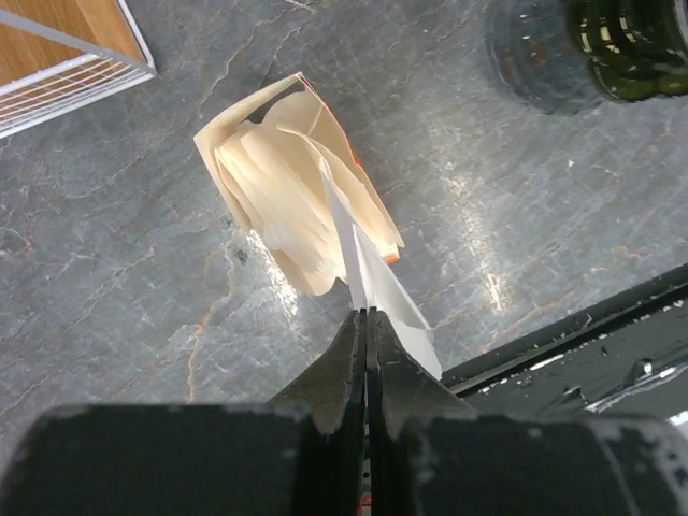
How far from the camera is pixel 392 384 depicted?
0.276ft

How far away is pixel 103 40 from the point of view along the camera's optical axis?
29.0 centimetres

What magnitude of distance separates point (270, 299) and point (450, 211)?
15.3 centimetres

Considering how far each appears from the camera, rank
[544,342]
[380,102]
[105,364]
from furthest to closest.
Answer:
[544,342] → [105,364] → [380,102]

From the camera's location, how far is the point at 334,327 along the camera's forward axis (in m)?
0.368

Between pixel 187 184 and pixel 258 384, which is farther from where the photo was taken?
pixel 258 384

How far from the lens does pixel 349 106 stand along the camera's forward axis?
324 mm

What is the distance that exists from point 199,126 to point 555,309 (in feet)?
1.027

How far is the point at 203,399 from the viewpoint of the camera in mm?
375

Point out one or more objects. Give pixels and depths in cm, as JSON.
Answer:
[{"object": "thin white paper coffee filter", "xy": [388, 296], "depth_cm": 16.0}]

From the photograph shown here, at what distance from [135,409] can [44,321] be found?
37.4cm

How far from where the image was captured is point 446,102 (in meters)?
0.329

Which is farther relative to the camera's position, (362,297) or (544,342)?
(544,342)

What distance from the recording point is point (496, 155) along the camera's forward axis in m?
0.342

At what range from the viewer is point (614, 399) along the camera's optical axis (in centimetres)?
40.5

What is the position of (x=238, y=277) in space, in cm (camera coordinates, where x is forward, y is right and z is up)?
(35.1, -7.8, -1.5)

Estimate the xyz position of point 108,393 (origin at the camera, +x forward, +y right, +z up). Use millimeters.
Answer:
(366, -181, -105)

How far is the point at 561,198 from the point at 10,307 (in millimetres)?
417
